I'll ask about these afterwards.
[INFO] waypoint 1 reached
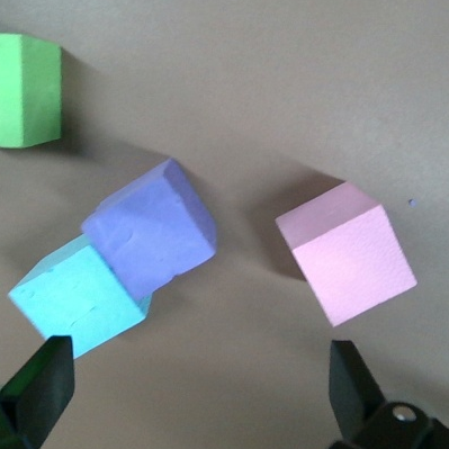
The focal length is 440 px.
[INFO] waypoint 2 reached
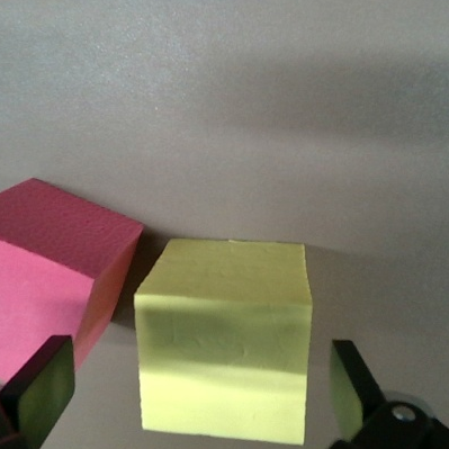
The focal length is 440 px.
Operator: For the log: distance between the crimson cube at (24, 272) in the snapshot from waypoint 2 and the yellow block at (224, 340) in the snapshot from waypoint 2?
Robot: Close to 7.7cm.
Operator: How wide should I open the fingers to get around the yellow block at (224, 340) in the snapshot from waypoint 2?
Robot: Something like 6.2cm.
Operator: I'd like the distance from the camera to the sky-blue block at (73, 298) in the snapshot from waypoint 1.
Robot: The camera is 26.7cm from the sky-blue block at (73, 298) in the snapshot from waypoint 1.
